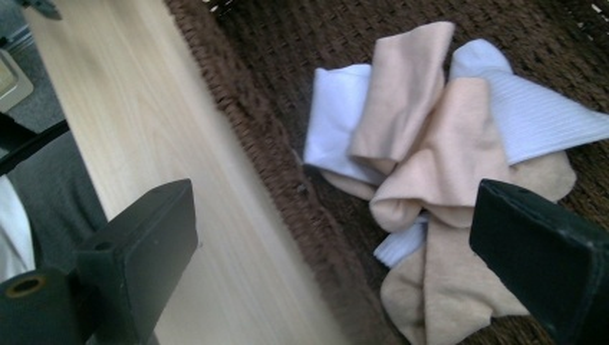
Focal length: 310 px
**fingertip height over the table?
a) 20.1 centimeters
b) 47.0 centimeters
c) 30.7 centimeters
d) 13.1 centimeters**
d

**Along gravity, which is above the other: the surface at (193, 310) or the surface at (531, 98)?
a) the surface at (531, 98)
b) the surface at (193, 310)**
a

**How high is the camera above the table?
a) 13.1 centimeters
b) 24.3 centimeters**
b

